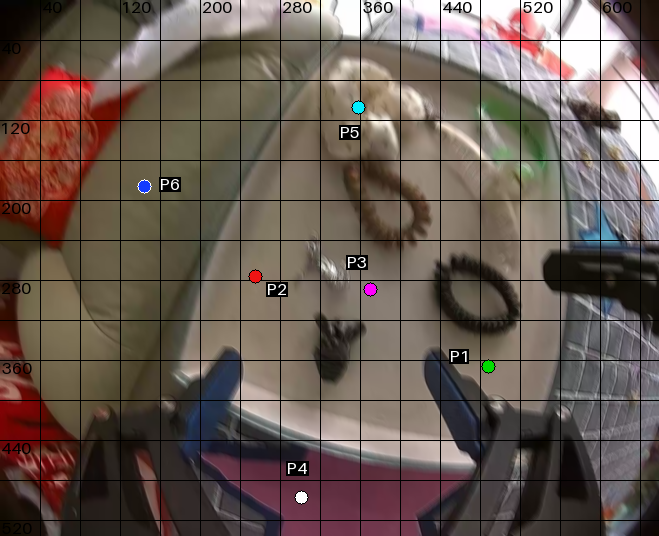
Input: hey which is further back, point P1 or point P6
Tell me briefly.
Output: Point P6 lies farther out.
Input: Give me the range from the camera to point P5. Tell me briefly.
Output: I'd say 4.9 inches.
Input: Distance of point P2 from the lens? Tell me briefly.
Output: Around 5.7 inches.
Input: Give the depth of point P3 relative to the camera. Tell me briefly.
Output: Close to 5.6 inches.
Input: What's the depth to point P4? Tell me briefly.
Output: I'd estimate 4.8 inches.
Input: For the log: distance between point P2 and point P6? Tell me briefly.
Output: My estimate is 11.5 inches.
